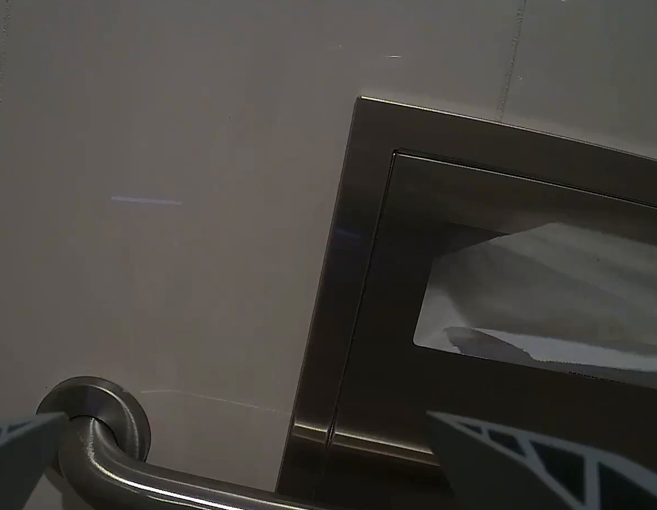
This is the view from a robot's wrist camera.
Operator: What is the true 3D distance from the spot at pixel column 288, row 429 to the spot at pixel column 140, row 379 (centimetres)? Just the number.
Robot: 10.3
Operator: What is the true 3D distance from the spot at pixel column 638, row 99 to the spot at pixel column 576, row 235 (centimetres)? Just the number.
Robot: 8.6
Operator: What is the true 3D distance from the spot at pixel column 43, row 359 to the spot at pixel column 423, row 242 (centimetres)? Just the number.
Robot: 25.8
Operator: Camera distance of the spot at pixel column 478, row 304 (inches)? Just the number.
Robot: 13.1
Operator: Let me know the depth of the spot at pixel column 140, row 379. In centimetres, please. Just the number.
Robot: 33.8
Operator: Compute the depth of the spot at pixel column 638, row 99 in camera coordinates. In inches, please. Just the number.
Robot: 12.4
